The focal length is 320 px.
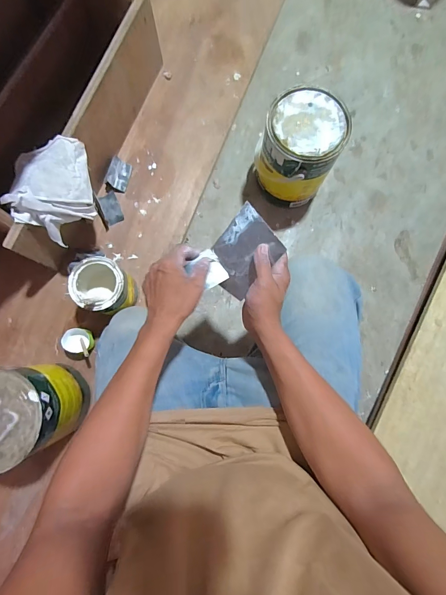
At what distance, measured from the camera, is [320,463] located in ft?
1.21

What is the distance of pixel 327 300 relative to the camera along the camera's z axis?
46.1 centimetres

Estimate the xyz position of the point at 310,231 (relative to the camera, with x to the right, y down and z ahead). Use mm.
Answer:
(218, -163, 806)

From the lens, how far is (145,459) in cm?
45.3

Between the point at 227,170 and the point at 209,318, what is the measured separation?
37.6 cm

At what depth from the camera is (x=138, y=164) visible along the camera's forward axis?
0.80m

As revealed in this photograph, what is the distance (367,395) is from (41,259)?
2.549 ft

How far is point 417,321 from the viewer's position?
0.74 meters

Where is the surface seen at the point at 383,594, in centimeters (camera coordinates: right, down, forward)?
(11.5, 21.2, 23.2)

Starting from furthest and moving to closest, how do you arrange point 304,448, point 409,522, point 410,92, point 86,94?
point 410,92, point 86,94, point 304,448, point 409,522

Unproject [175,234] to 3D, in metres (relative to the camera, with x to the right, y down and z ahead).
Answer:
(-0.113, -0.152, 0.775)

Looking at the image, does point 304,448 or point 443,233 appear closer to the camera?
point 304,448

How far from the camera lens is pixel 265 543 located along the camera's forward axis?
0.944ft

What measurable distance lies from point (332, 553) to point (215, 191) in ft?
2.40

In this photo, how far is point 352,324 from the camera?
1.552 ft

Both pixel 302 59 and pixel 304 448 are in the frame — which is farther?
pixel 302 59

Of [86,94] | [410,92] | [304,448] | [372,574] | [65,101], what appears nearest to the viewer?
[372,574]

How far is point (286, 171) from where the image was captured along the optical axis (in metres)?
0.66

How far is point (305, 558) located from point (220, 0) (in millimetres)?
1192

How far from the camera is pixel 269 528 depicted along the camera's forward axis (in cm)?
30.9

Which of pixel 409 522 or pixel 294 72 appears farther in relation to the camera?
pixel 294 72

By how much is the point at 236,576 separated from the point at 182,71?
100.4 cm

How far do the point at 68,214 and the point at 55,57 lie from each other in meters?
0.39
